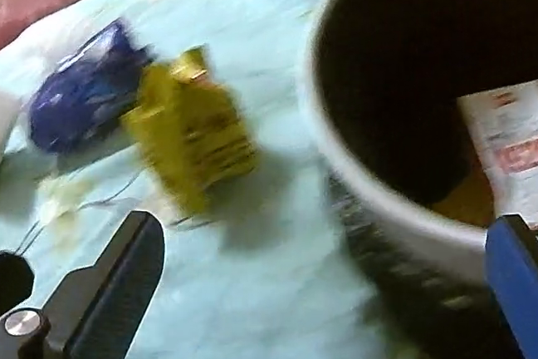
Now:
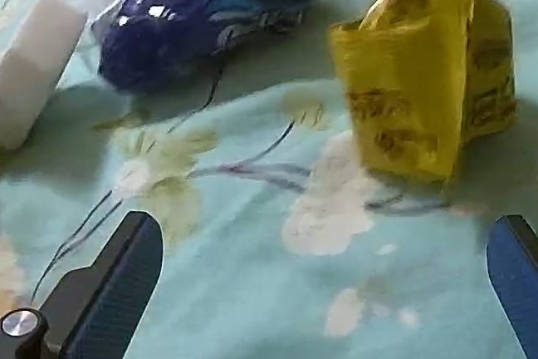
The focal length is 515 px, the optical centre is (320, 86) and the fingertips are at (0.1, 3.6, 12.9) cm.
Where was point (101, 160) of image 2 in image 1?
[33, 201]
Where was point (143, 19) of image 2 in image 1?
[48, 105]
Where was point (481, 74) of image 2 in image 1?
[213, 136]
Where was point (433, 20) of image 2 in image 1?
[163, 108]
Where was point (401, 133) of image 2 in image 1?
[169, 177]
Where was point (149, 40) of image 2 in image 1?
[53, 119]
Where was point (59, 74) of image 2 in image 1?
[6, 142]
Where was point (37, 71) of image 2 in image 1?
out of view
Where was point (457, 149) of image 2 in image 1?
[202, 187]
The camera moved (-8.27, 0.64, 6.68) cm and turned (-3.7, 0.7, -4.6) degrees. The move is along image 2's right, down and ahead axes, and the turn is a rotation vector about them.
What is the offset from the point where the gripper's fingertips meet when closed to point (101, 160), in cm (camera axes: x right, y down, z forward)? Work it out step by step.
Same point in image 1: (33, 201)
Lens distortion: too large to triangulate
Estimated depth ≈ 18.5 cm
Right of the camera ≈ -8.5 cm
Down from the camera ≈ 2.9 cm
From the fingertips = (right, down, depth) − fingertips = (-8.5, 2.9, 18.5) − (0.1, 3.6, 12.9) = (-8.6, -0.7, 5.6) cm
Between the fingers? no
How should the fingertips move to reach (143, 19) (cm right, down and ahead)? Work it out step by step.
Same point in image 1: (48, 105)
Lens distortion: too large to triangulate
Estimated depth ≈ 17.9 cm
Right of the camera ≈ -6.5 cm
Down from the camera ≈ -2.4 cm
From the fingertips = (right, down, depth) − fingertips = (-6.5, -2.4, 17.9) − (0.1, 3.6, 12.9) = (-6.6, -6.0, 5.0) cm
Between the fingers? no
